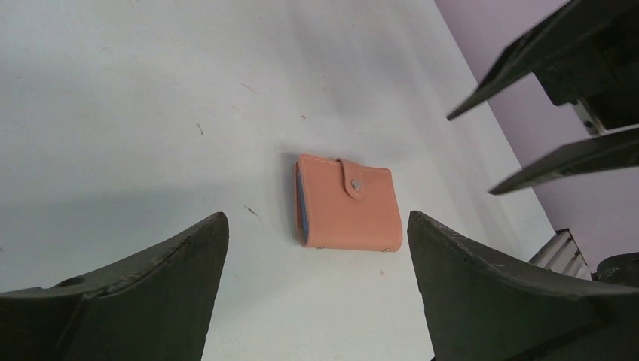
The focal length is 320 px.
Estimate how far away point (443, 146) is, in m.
0.467
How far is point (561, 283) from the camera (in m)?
0.070
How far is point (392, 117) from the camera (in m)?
0.412
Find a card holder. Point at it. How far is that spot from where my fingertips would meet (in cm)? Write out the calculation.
Where the fingertips would meet: pixel (317, 220), depth ≈ 14.9 cm
Card holder: pixel (349, 219), depth ≈ 26.2 cm
Forward = object depth - fingertip depth = 26.2 - 14.9 = 11.3 cm
Right of the fingertips ≈ 2.4 cm
Down from the fingertips ≈ 1.3 cm
Distance = √(forward² + right² + down²) = √(11.3² + 2.4² + 1.3²) = 11.6 cm
